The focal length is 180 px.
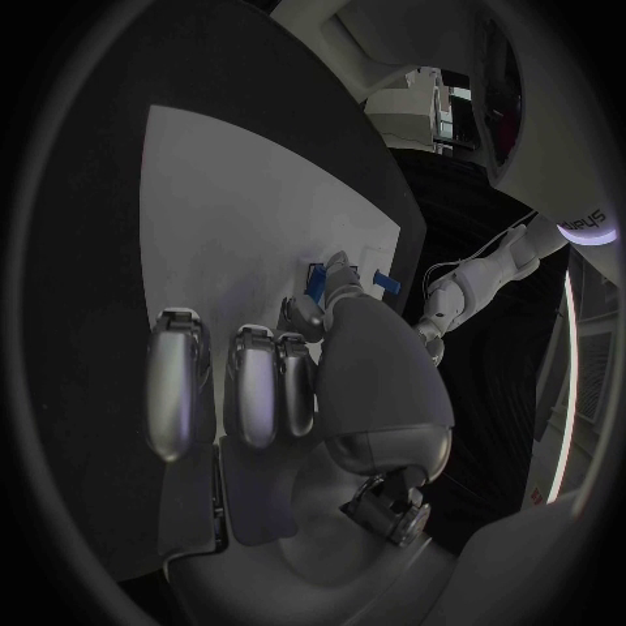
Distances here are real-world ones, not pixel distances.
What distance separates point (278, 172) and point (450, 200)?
151.1 centimetres

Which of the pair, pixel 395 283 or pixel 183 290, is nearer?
pixel 183 290

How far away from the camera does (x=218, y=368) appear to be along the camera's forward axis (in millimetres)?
120

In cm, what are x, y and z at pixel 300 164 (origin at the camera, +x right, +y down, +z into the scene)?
(-0.7, -9.2, 11.8)

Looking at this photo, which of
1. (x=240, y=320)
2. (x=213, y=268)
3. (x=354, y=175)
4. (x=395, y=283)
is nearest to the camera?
(x=213, y=268)

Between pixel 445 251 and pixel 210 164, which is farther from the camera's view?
pixel 445 251

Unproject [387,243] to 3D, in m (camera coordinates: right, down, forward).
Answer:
(0.145, -0.101, 0.293)

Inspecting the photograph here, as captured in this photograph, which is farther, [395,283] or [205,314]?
[395,283]

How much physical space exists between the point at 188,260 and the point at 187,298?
18 millimetres

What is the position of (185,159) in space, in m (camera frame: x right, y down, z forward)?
(-0.064, -0.063, 0.064)

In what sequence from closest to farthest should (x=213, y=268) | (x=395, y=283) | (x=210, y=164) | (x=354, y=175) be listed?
(x=210, y=164)
(x=213, y=268)
(x=354, y=175)
(x=395, y=283)

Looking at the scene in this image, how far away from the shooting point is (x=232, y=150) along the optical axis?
0.080 meters

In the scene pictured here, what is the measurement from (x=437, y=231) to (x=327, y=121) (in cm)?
138.0

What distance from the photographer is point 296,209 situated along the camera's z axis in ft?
0.423

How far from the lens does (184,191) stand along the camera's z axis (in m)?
0.069

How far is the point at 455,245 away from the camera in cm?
98.4

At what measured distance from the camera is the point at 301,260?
0.496 feet

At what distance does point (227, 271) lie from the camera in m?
0.104

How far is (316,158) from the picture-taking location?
0.415 feet

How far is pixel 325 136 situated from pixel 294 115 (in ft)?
0.122

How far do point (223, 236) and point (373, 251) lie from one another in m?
0.219

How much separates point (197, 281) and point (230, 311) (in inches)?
1.17

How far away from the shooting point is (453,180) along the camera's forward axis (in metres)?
0.925
